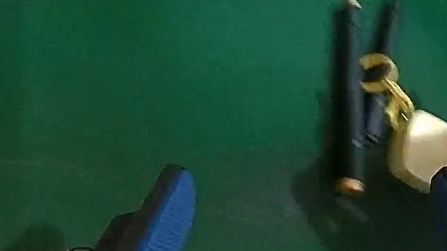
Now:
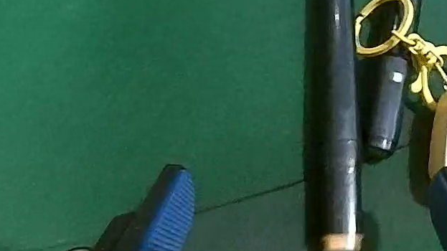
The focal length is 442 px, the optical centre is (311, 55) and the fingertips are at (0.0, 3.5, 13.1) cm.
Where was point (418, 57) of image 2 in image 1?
[396, 98]
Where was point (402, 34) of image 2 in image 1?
[389, 84]
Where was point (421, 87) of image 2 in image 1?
[392, 116]
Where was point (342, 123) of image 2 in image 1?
[355, 128]
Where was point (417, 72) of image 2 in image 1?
[390, 108]
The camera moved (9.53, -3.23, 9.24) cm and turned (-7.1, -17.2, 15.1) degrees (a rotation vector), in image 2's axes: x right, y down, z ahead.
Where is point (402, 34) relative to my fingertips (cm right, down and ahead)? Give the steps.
In image 1: (389, 84)
Lens distortion: small
With the camera's turn undone = (389, 84) rotated by (7.1, 17.2, -15.1) degrees = (535, -13)
Parallax in x = 535 - 402 = 133 px
Pixels from centre = 535 - 311 = 224 px
Depth = (focal length · move right - pixels from centre · move ahead) / parallax = (442 · 9.53 - 224 · 9.24) / 133 = (4212.26 - 2069.76) / 133 = 2142.5 / 133 = 16.1 cm
Right of the camera = (x - centre x) · depth / focal length = (402 - 311) · 16.1 / 442 = 3.3 cm
Down from the camera = (y - centre y) · depth / focal length = (34 - 55) · 16.1 / 442 = -0.8 cm
From the fingertips = (right, down, depth) - fingertips = (3.3, -0.8, 16.1) - (0.0, 3.5, 13.1) = (3.3, -4.3, 3.0) cm
Is that point where the fingertips would close? no
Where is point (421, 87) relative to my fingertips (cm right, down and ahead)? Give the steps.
In image 1: (392, 116)
Lens distortion: small
With the camera's turn undone = (392, 116) rotated by (7.1, 17.2, -15.1) degrees = (547, 20)
Parallax in x = 547 - 421 = 126 px
Pixels from centre = 547 - 311 = 236 px
Depth = (focal length · move right - pixels from centre · move ahead) / parallax = (442 · 9.53 - 236 · 9.24) / 126 = (4212.26 - 2180.64) / 126 = 2031.62 / 126 = 16.1 cm
Right of the camera = (x - centre x) · depth / focal length = (421 - 311) · 16.1 / 442 = 4.0 cm
Down from the camera = (y - centre y) · depth / focal length = (87 - 55) · 16.1 / 442 = 1.2 cm
From the fingertips = (right, down, depth) - fingertips = (4.0, 1.2, 16.1) - (0.0, 3.5, 13.1) = (4.0, -2.3, 3.0) cm
Is that point where the fingertips would close? no
